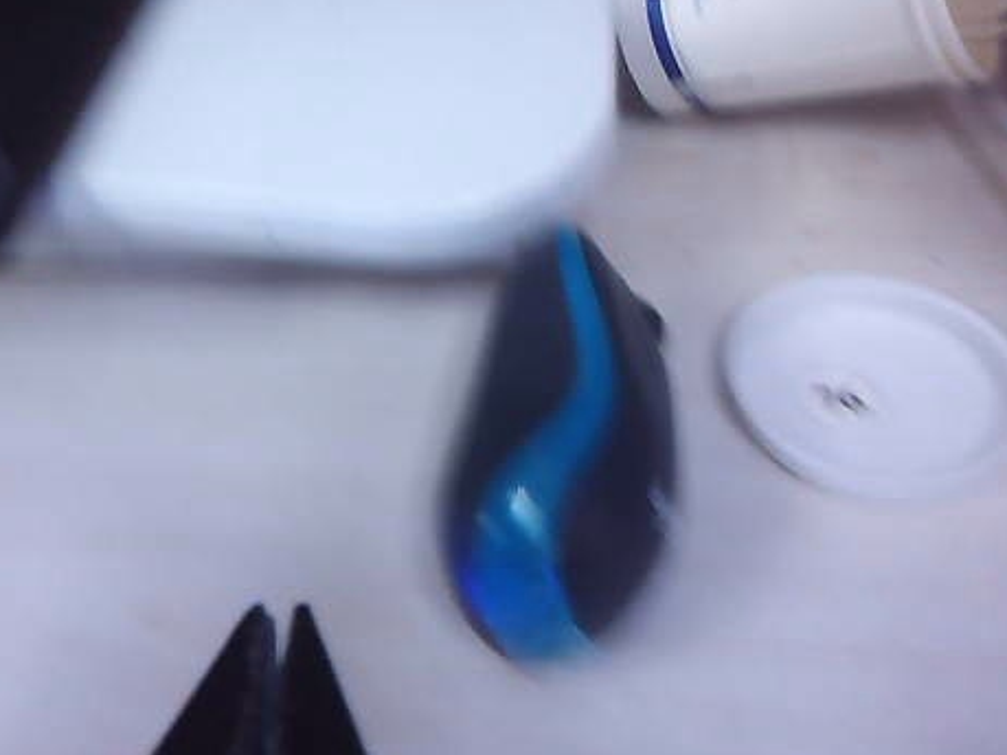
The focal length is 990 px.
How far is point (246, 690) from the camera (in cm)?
8.2
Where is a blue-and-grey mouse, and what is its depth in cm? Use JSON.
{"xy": [558, 492], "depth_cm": 19.0}
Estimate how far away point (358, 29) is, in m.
0.310
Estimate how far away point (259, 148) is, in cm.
27.4
